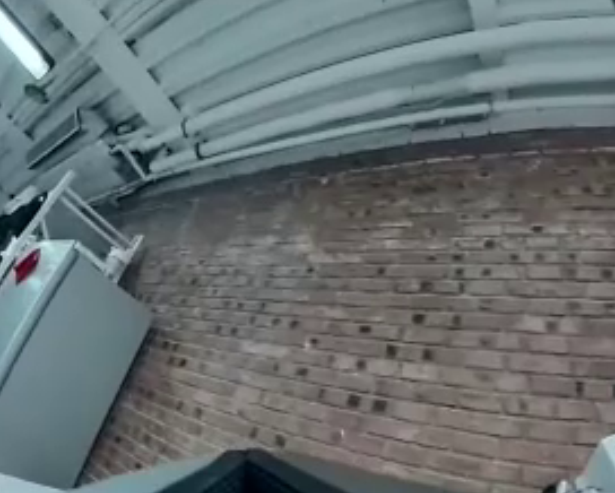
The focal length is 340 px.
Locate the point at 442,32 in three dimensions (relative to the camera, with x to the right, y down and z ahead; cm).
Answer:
(68.1, -103.4, 154.5)

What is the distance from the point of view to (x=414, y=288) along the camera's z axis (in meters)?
1.164

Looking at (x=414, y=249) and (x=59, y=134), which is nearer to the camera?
(x=414, y=249)

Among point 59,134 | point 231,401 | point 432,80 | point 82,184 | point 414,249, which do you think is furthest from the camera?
point 82,184

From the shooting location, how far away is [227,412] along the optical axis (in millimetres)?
1098

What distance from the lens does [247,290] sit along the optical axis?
1.452 meters

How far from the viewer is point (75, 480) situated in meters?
1.010

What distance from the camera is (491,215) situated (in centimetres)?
122.7

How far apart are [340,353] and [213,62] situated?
184.3cm

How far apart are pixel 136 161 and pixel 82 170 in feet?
2.283

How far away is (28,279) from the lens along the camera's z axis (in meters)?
1.072

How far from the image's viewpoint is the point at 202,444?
1.042 meters

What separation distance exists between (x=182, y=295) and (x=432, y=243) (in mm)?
1163

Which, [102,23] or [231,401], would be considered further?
[102,23]

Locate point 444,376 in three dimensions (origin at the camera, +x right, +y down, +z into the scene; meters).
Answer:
(0.406, 0.364, 0.939)

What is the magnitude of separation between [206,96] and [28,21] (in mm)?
1488

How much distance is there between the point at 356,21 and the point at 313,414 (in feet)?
5.839

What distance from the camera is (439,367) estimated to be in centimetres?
96.1

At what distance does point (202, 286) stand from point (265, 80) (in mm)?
1296

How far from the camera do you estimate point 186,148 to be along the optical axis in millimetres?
2136

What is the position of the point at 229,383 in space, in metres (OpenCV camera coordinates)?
(-0.279, 0.511, 1.175)

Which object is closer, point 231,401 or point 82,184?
point 231,401

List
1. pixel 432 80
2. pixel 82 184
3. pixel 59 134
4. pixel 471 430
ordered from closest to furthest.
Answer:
pixel 471 430
pixel 432 80
pixel 59 134
pixel 82 184
